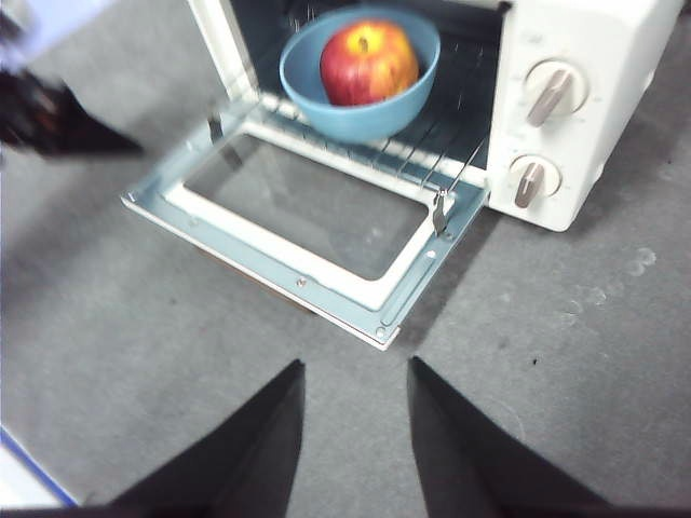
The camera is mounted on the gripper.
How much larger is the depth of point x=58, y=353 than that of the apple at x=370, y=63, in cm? 6.9 centimetres
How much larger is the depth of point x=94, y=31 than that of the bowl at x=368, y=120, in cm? 36.7 centimetres
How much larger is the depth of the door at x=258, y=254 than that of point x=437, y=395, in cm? 27.9 centimetres
